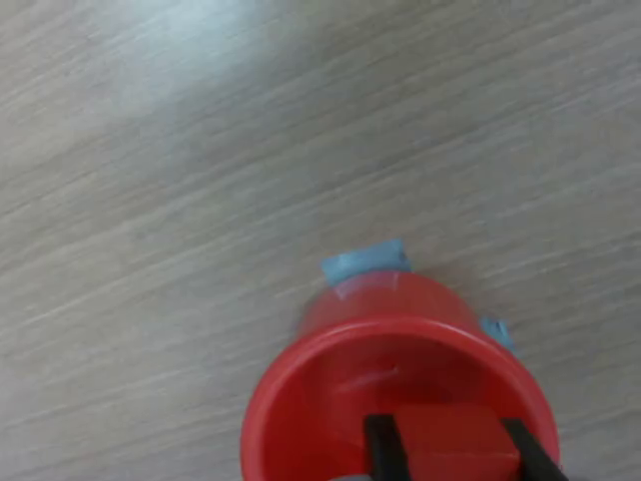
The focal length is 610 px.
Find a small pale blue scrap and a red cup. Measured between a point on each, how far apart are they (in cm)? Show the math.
Small pale blue scrap: pixel (386, 256), depth: about 24.6 cm
Red cup: pixel (357, 368), depth: about 25.3 cm
Difference in the image plane: about 4.8 cm
Depth difference = 25.3 - 24.6 = 0.7 cm
Distance = sqrt(difference in the image plane^2 + depth difference^2) = sqrt(4.8^2 + 0.7^2) = 4.9 cm
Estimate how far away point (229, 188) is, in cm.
24.5
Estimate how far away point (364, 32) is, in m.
0.23
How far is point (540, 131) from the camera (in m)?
0.23
